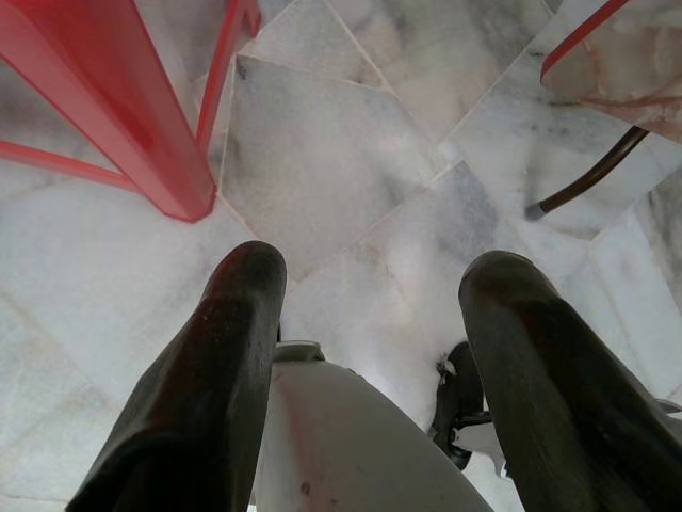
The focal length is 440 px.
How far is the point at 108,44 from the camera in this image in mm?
262

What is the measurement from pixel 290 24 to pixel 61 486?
2.348ft

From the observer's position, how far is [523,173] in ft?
2.356

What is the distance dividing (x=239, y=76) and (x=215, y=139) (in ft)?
0.333

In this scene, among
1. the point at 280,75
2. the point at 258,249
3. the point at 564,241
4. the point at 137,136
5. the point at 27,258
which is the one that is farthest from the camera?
the point at 564,241

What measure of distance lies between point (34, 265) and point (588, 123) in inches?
34.88

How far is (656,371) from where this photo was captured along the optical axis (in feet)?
2.460

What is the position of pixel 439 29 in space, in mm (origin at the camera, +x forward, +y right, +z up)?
(705, 160, 372)

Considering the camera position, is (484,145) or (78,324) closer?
(78,324)

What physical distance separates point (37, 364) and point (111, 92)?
1.454ft

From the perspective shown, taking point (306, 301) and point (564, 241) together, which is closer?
point (306, 301)

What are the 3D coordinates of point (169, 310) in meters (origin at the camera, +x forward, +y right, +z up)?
(0.597, -0.235, -0.073)

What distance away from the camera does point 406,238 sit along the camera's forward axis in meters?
0.670

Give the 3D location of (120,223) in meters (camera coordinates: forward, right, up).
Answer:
(0.590, -0.300, 0.046)

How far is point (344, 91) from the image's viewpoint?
0.666m

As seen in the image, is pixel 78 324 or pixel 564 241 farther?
pixel 564 241

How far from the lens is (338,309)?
0.642 metres

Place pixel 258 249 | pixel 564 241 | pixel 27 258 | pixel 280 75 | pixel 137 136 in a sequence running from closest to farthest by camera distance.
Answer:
pixel 258 249 < pixel 137 136 < pixel 27 258 < pixel 280 75 < pixel 564 241

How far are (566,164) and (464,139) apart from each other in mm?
191

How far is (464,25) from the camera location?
2.344ft

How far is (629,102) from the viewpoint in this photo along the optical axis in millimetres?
439

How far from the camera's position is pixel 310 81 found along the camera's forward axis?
0.656 m

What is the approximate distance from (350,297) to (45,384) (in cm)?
42.0
